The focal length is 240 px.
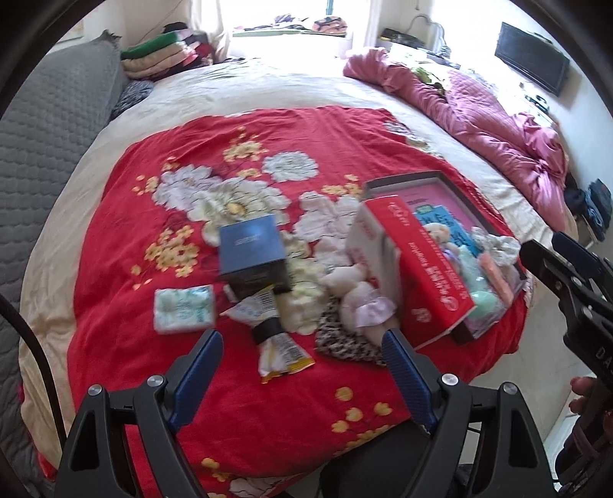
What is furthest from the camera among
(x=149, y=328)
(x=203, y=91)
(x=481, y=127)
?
(x=203, y=91)

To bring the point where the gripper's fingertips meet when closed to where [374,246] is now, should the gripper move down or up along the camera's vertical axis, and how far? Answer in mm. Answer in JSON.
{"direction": "up", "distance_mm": 60}

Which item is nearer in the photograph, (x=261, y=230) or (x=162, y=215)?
(x=261, y=230)

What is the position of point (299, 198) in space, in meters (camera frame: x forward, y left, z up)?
(0.380, 0.008, 0.116)

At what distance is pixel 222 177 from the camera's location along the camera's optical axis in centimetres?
41.4

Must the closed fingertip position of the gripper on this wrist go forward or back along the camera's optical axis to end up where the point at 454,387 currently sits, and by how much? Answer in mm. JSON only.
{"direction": "back", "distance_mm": 65}

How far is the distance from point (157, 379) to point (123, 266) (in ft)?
1.045

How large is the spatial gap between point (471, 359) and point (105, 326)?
516 mm

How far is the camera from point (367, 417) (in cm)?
21.7

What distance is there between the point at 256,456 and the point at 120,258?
0.344 meters

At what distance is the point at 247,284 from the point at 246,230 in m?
0.064

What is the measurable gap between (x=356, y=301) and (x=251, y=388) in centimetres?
15.3

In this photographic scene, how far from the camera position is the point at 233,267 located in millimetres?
248

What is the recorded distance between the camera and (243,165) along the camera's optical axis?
1.416 ft

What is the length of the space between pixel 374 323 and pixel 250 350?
14.4 centimetres

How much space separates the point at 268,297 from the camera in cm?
26.8

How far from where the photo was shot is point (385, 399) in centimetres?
22.6

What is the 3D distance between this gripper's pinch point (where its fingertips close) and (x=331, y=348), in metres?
0.132

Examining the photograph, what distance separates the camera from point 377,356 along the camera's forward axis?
0.244m

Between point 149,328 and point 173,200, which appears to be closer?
point 149,328

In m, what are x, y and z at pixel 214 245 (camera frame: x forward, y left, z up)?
(0.332, 0.134, 0.033)

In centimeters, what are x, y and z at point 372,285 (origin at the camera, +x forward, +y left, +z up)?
(29.0, -8.7, -2.3)

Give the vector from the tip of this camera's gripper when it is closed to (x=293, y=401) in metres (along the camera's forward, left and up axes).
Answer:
(0.095, 0.011, -0.109)

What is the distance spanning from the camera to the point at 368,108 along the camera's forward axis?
624mm

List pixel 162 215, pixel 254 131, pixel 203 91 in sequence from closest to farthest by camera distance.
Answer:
pixel 162 215 → pixel 254 131 → pixel 203 91

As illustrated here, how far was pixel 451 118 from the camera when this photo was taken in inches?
24.45

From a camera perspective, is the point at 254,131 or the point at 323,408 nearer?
the point at 323,408
